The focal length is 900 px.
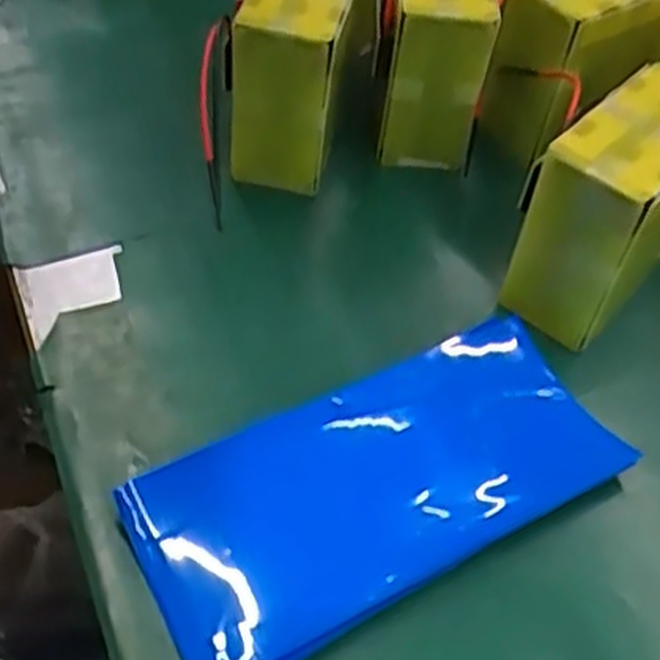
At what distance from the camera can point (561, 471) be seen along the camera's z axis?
54.2cm

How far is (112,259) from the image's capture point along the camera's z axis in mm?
653

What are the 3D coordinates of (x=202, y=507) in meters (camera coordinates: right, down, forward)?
(-0.074, 0.102, 0.519)

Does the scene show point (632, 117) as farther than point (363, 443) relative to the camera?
Yes

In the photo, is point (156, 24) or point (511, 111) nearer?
point (511, 111)

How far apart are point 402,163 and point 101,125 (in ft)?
0.822

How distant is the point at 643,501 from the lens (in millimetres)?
572

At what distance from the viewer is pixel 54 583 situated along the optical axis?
94.5 centimetres

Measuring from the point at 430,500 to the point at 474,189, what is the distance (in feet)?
1.008

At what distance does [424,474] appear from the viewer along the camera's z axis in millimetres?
526

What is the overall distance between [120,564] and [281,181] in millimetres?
319

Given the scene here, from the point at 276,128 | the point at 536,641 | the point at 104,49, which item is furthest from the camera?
the point at 104,49

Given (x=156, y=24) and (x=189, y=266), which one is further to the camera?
(x=156, y=24)

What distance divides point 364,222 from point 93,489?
1.057ft

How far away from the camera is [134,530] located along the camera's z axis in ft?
1.673

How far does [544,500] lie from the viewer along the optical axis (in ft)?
1.755

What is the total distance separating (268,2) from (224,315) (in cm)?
22.9

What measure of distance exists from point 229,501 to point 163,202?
0.895 feet

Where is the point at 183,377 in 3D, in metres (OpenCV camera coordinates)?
(-0.099, 0.032, 0.608)

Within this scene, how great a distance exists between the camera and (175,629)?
0.474 meters

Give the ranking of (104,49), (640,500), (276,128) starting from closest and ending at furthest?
(640,500), (276,128), (104,49)

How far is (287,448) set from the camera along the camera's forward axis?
1.752 feet

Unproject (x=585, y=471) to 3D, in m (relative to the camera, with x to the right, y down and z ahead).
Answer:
(0.153, 0.085, 0.547)
